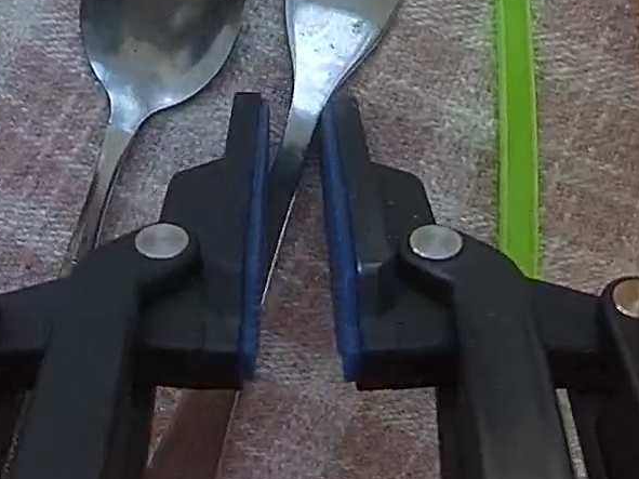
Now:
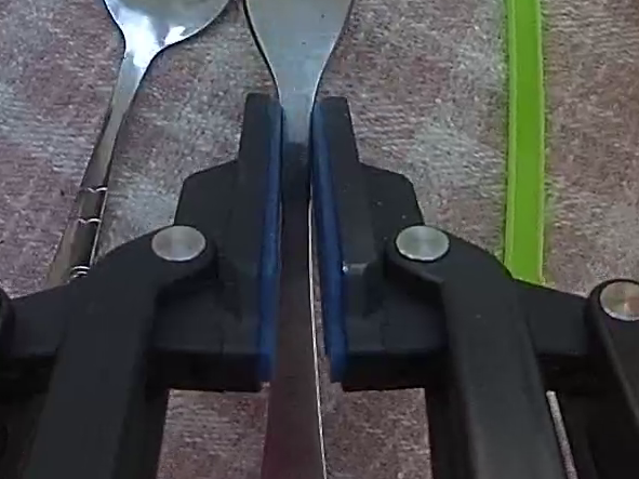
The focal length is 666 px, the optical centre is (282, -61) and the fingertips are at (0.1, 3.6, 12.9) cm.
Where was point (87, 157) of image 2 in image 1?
[56, 231]
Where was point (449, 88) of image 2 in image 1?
[433, 148]
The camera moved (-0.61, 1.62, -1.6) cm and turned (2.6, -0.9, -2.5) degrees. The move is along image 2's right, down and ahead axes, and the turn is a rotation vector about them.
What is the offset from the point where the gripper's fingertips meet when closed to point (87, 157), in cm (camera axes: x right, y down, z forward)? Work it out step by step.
In image 1: (56, 231)
Lens distortion: too large to triangulate
Depth by eye ≈ 13.8 cm
Right of the camera ≈ -4.3 cm
Down from the camera ≈ 4.8 cm
Offset = (right, down, depth) - fingertips = (-4.3, 4.8, 13.8) - (0.1, 3.6, 12.9) = (-4.4, 1.2, 0.9) cm
Would closing now pinch that exact spot? maybe
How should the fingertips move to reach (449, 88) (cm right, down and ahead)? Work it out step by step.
In image 1: (433, 148)
Lens distortion: large, but it has little effect on this depth
Corrected for the turn = (433, 148) rotated by (-2.6, 0.9, 2.5) degrees = (436, 189)
Disparity in y = 189 - 88 = 101 px
Pixels from centre = 189 - (-61) = 250 px
Depth = (focal length × move down - pixels from centre × move ahead) / disparity = (666 × 1.62 - 250 × (-1.6)) / 101 = (1078.92 - (-400)) / 101 = 1478.92 / 101 = 14.6 cm
Right of the camera ≈ 3.8 cm
Down from the camera ≈ 3.4 cm
Offset = (right, down, depth) - fingertips = (3.8, 3.4, 14.6) - (0.1, 3.6, 12.9) = (3.7, -0.2, 1.7) cm
Would closing now pinch that exact spot? no
